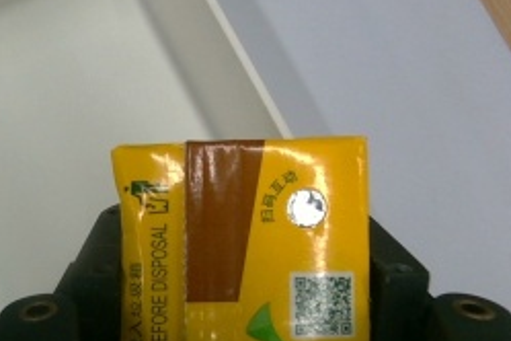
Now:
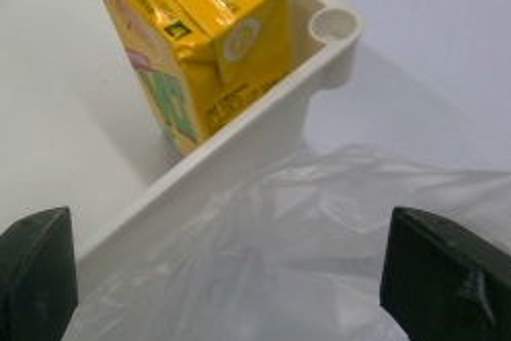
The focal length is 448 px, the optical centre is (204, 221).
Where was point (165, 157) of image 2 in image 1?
hidden
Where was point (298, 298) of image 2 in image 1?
out of view
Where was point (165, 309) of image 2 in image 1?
out of view
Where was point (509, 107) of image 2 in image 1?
hidden
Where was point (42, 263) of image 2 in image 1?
on the gripper
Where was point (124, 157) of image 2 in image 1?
hidden
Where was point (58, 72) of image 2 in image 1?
[107, 143]
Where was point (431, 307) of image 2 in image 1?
on the gripper
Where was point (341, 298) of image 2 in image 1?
out of view
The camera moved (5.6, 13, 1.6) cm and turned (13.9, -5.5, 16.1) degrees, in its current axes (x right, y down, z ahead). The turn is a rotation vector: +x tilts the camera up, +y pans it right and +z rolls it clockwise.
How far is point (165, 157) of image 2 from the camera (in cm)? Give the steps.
Same point in image 1: hidden, so can't triangulate
Estimated depth ≈ 24.3 cm
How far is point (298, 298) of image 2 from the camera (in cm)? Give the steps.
Same point in image 1: out of view, so can't triangulate
Estimated depth ≈ 20.0 cm
